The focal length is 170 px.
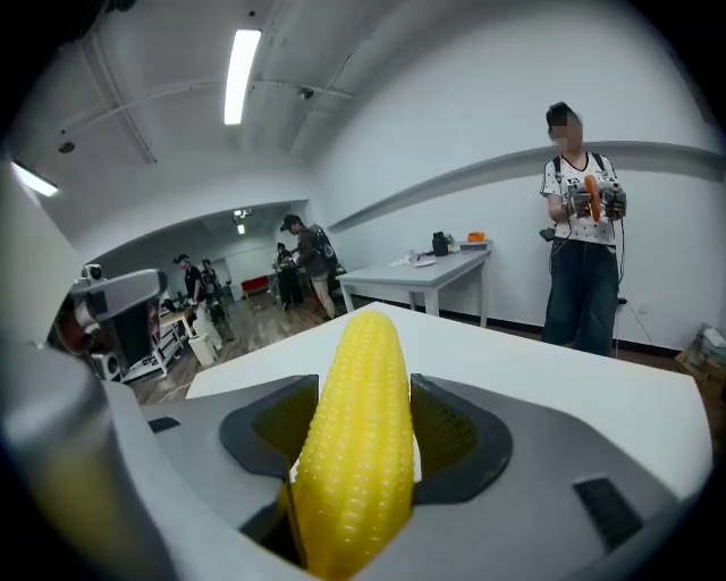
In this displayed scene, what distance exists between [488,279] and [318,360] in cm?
163.5

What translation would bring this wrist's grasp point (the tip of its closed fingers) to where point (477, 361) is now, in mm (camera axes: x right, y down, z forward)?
(246, 101, 203)

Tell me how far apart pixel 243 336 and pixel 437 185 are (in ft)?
11.637

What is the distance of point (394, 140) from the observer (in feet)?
4.878

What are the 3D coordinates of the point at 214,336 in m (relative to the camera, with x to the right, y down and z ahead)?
(-2.381, 0.760, 2.180)

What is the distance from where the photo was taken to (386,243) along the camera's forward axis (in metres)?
2.313

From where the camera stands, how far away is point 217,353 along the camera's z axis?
2115 mm

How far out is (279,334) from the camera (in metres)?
2.403

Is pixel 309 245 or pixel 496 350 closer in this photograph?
pixel 496 350

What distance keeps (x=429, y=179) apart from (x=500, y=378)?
1.706 m

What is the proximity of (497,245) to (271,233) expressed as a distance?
6.234 meters

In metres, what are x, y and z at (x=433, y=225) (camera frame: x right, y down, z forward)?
(0.737, -0.673, 1.679)

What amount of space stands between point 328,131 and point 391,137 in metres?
1.454

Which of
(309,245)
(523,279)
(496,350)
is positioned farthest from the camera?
(309,245)

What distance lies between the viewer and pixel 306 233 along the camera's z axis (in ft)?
6.438

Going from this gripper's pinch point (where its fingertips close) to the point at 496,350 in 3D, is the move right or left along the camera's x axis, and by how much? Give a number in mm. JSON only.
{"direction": "right", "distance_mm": 302}

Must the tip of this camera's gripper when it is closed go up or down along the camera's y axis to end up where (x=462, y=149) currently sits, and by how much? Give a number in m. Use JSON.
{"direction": "up", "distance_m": 1.202}

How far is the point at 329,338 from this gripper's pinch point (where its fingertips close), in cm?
47.0

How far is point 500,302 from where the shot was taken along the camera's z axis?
54.00 inches

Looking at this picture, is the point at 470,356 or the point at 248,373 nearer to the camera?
the point at 470,356

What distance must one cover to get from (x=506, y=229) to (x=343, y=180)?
224.9 centimetres

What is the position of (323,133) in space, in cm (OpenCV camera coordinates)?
(-68.2, -263.8, 227.8)

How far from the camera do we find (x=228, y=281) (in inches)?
196.64

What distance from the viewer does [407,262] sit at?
146.3cm

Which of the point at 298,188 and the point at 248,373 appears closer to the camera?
the point at 248,373

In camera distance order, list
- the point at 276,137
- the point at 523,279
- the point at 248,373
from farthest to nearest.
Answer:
the point at 276,137 → the point at 523,279 → the point at 248,373

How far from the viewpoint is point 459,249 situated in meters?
1.497
